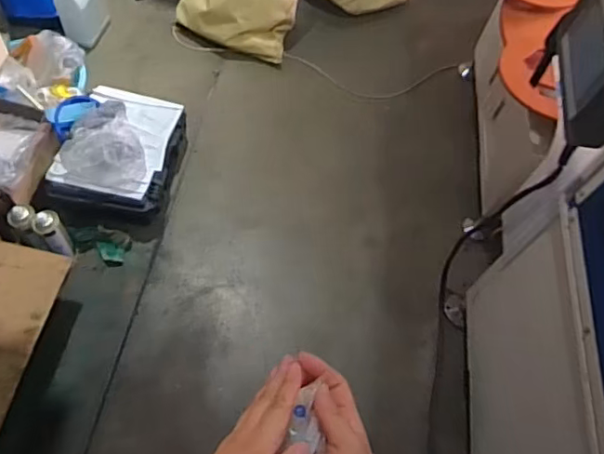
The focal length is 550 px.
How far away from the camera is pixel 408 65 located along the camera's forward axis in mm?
2089

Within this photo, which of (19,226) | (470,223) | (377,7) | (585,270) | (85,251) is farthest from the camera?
(377,7)

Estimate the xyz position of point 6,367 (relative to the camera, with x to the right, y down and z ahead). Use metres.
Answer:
(-0.652, 0.309, 1.177)

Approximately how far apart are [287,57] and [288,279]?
0.88 m

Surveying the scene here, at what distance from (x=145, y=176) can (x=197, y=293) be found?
35.8 cm

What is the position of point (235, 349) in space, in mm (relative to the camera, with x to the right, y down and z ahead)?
(-183, 330, 1504)

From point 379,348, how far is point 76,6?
4.678 ft

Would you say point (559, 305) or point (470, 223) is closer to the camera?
point (559, 305)

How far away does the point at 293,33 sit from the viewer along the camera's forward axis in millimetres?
2107

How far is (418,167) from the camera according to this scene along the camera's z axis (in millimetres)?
1817

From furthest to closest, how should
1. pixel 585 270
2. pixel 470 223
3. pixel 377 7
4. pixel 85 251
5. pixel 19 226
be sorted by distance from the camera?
pixel 377 7 > pixel 470 223 > pixel 85 251 > pixel 19 226 > pixel 585 270

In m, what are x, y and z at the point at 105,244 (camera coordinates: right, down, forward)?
(-0.555, 0.048, 1.513)

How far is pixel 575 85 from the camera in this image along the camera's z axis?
1005mm

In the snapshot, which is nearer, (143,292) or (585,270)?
(585,270)

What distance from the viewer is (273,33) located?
195.0cm

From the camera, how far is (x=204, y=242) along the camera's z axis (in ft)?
5.23

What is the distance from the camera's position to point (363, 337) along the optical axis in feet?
5.25

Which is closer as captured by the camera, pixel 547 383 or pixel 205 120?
pixel 547 383

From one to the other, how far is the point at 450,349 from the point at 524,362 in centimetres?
47.0

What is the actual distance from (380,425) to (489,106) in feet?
3.32

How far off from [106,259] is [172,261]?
0.601 ft

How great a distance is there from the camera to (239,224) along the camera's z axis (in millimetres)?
1642

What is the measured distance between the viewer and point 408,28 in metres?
2.13
